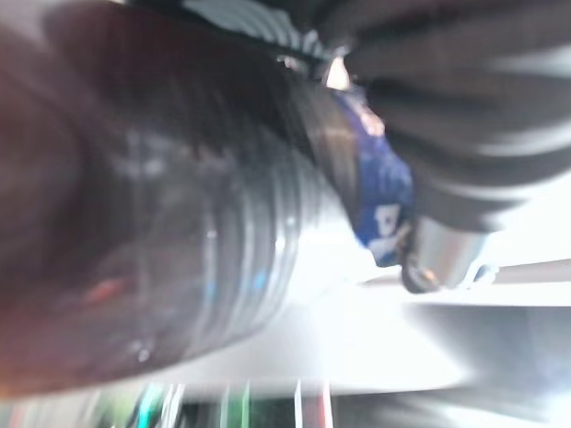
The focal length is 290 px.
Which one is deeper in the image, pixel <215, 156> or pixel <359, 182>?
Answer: pixel <359, 182>
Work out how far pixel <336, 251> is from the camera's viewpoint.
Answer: approximately 0.085 metres
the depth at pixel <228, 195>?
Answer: approximately 0.063 metres
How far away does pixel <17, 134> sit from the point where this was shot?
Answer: approximately 0.046 metres
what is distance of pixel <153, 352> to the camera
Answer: approximately 0.064 metres
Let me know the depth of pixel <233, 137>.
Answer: approximately 0.065 metres
